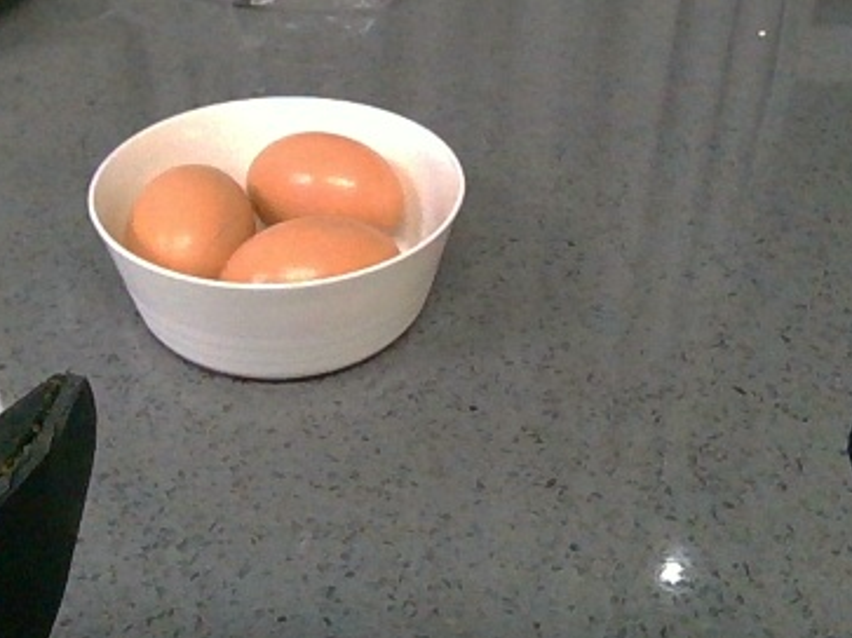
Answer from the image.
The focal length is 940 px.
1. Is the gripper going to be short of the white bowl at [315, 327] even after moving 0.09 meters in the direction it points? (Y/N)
Y
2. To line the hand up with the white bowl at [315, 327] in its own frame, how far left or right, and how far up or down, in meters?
left: 0.027, down: 0.093
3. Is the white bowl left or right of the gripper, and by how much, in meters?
left: 0.027
